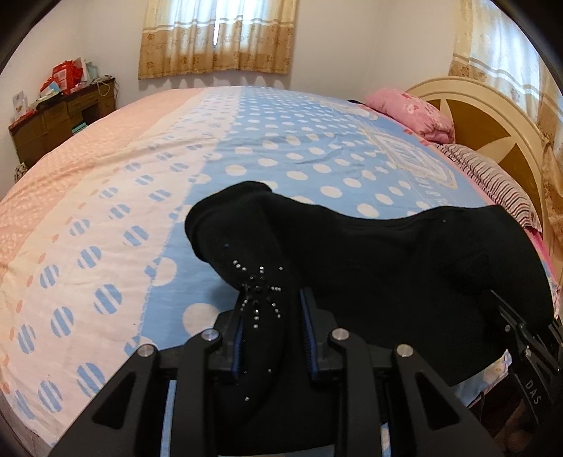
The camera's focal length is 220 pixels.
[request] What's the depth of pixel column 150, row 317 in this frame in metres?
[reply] 0.142 m
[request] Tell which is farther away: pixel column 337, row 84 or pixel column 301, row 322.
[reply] pixel column 337, row 84
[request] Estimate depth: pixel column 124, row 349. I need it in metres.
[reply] 0.120 m
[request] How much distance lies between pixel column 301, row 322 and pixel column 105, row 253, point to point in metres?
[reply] 0.197 m
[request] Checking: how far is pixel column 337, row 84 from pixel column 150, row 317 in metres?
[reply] 2.476 m
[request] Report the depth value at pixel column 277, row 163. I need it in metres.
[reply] 0.341 m
